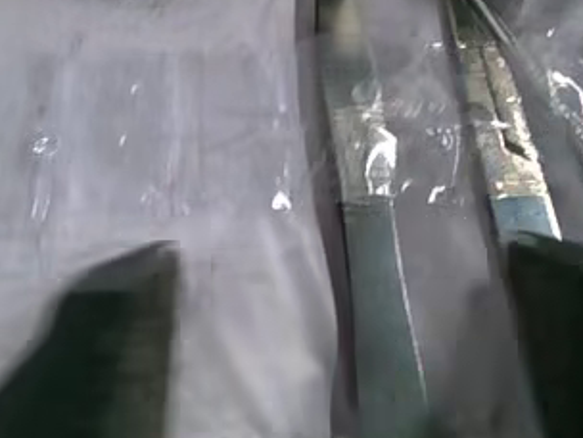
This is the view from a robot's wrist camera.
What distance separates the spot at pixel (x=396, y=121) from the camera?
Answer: 12.7 cm
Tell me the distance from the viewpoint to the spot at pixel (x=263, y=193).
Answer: 12.0 cm
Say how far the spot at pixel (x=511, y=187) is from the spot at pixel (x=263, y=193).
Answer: 3.9 cm
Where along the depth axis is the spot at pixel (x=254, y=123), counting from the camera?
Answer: 12.7 cm
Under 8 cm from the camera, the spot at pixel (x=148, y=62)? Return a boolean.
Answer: false
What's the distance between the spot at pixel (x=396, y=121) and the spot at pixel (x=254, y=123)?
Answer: 2.4 cm
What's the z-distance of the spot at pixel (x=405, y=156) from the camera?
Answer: 12.3 cm
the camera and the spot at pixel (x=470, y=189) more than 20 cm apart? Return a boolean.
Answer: false
